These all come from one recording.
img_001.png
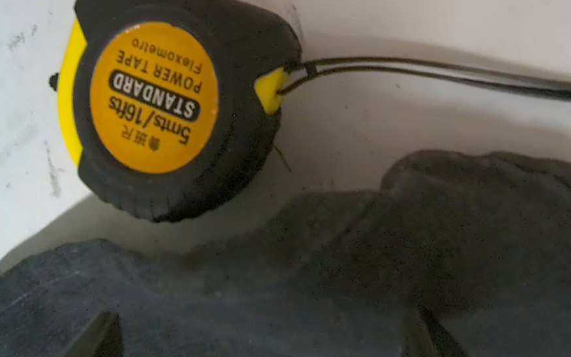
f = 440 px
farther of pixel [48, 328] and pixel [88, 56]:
pixel [48, 328]
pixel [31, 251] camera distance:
18.3 centimeters
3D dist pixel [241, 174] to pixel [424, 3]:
7.4 centimeters
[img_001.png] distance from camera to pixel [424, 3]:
13.1 centimeters
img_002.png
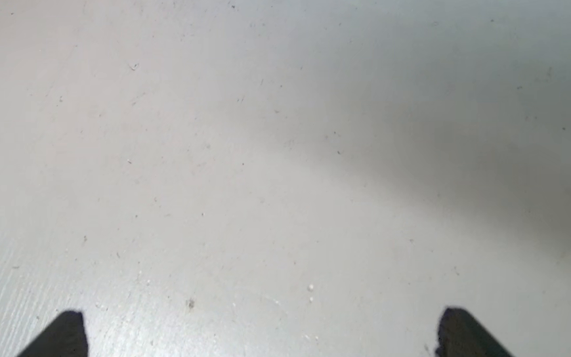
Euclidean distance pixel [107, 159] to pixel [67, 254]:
5.3 centimeters
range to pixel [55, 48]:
26.2 centimeters
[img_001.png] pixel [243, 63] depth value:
11.7 centimeters
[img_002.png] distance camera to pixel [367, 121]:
22.7 centimeters
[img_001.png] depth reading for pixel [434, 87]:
13.7 centimeters
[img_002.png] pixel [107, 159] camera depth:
25.2 centimeters
